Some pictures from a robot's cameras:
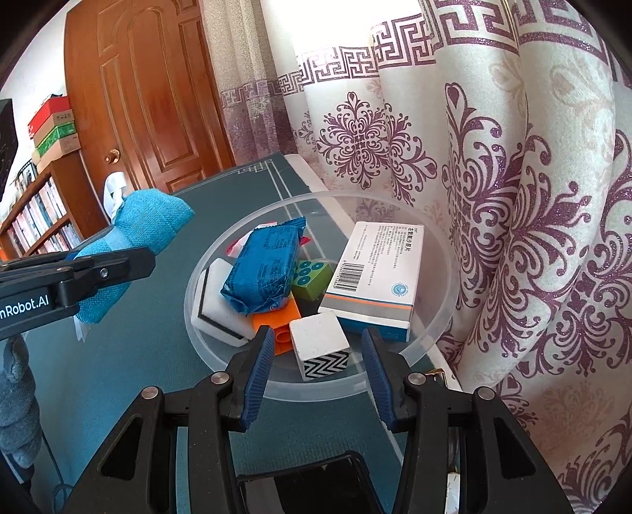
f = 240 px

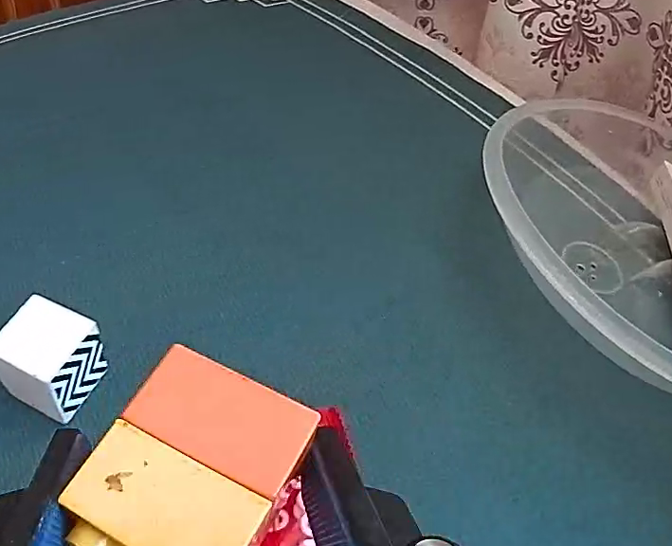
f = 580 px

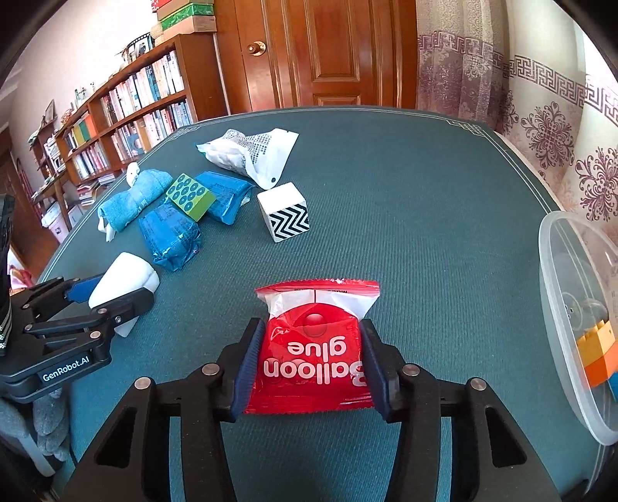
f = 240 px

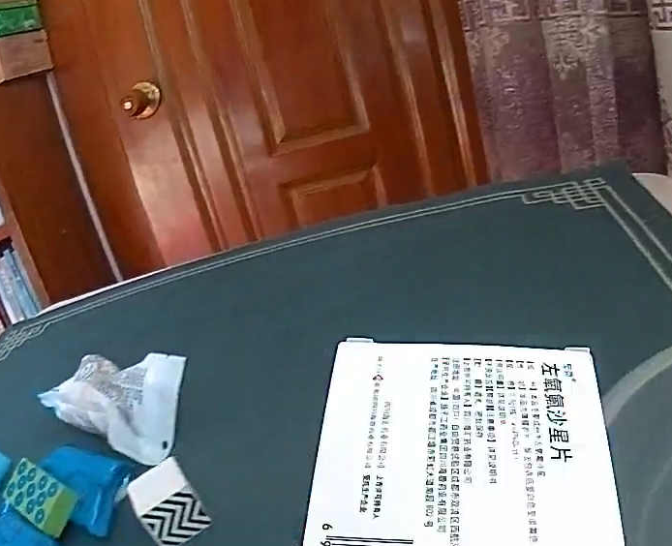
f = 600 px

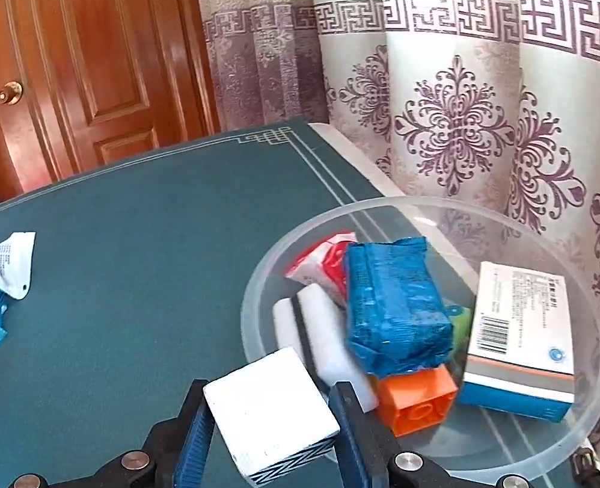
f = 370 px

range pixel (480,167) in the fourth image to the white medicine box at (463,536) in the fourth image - 40 in
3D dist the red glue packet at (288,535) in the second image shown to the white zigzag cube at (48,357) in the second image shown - 4 in
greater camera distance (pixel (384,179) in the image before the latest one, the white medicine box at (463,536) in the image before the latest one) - Pixel (384,179) in the image before the latest one
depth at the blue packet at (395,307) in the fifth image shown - 6 in
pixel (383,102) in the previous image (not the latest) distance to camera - 41 in
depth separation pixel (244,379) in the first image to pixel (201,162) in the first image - 33 in
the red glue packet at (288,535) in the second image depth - 6 in
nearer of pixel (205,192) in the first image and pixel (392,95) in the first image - Pixel (392,95) in the first image
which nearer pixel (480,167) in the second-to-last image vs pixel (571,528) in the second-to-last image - Pixel (571,528) in the second-to-last image
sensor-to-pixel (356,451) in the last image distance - 3 in
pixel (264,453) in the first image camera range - 5 in
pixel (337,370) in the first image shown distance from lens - 6 in
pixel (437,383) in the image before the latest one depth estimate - 5 in
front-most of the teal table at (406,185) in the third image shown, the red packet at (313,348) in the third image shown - The red packet
